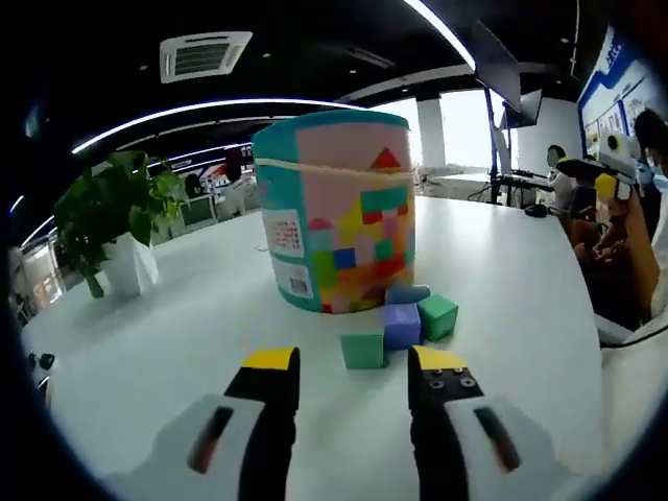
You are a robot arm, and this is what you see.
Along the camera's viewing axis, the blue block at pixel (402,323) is 166 mm out.
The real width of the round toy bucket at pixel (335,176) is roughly 161 mm.
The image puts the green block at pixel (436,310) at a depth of 174 mm.
